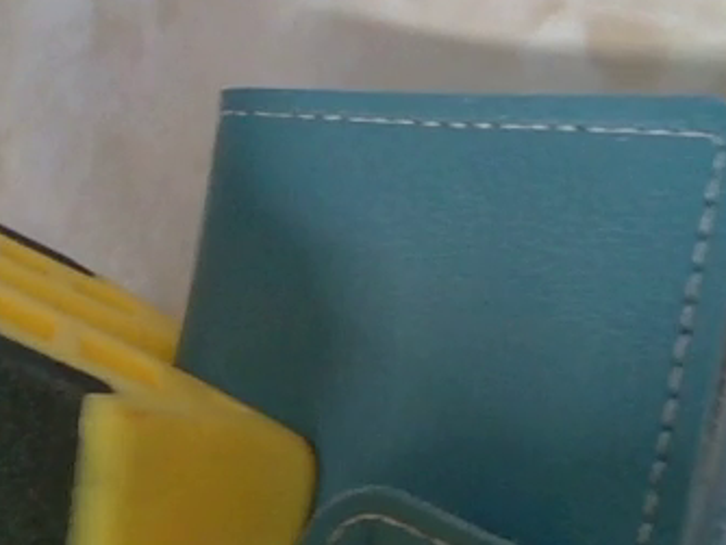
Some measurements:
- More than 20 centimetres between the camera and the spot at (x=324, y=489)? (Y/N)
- N.
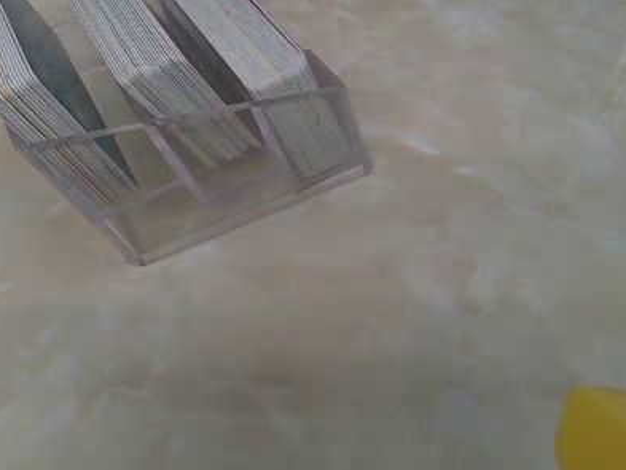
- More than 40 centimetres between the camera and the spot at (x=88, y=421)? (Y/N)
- N.
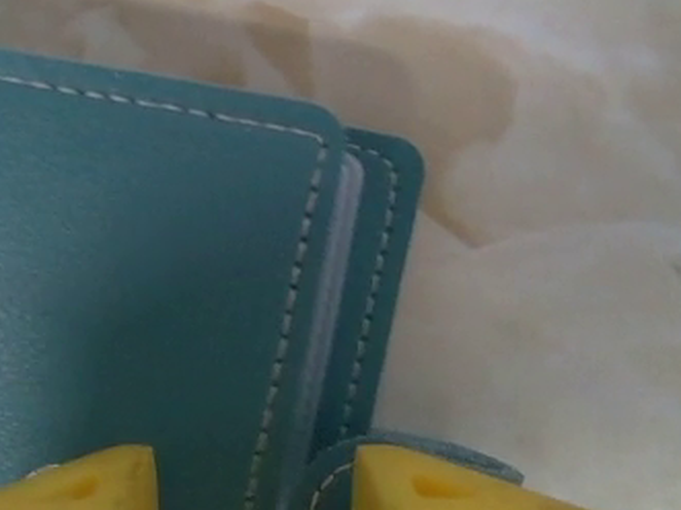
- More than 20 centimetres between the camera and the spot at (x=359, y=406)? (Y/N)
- N.
